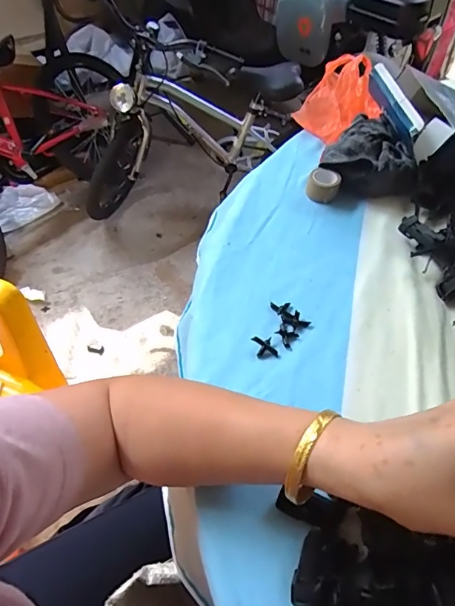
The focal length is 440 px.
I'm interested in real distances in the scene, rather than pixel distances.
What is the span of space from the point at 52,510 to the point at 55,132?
1689 mm

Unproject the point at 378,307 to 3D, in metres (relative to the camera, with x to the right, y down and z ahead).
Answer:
(0.148, 0.005, 0.437)

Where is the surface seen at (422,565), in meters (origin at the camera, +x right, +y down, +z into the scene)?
(0.105, 0.142, 0.239)

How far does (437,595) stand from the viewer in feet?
0.753

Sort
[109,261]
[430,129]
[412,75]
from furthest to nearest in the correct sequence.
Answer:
1. [109,261]
2. [412,75]
3. [430,129]

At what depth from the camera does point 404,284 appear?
458 millimetres

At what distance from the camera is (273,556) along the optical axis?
306 millimetres

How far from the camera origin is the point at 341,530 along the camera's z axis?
12.48 inches

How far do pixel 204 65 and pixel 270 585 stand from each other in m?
1.213

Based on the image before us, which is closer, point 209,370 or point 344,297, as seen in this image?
point 209,370

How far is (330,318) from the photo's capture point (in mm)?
430

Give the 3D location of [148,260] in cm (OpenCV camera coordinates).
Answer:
(-30.3, -16.4, 170.5)

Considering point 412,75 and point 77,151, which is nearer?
point 412,75

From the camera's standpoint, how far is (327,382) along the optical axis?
391mm

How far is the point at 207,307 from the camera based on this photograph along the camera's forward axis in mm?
440

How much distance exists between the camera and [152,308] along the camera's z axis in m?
1.505

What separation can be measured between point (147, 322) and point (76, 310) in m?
0.250

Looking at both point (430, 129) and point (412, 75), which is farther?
point (412, 75)

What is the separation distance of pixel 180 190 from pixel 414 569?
5.869ft

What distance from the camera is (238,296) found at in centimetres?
44.4

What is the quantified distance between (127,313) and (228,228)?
1.052 meters

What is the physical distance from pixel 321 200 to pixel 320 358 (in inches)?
8.57

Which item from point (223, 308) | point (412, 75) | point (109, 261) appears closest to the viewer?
point (223, 308)
